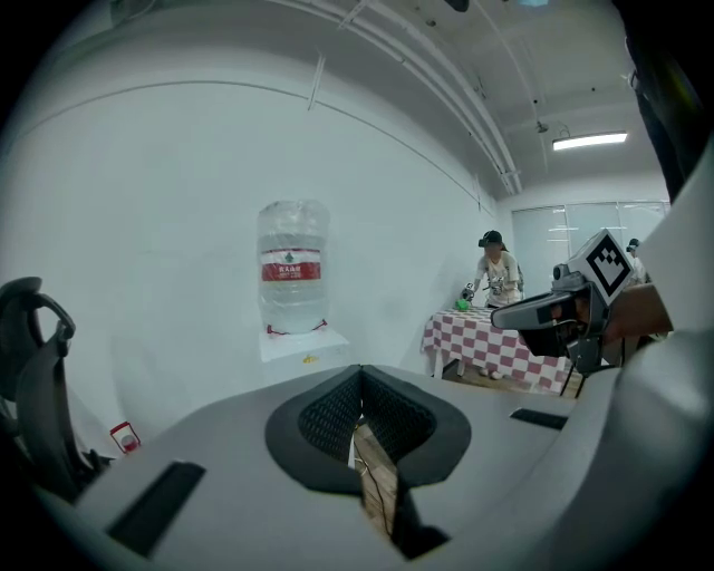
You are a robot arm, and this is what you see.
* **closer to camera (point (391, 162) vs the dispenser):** The dispenser
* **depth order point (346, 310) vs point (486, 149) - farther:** Point (486, 149)
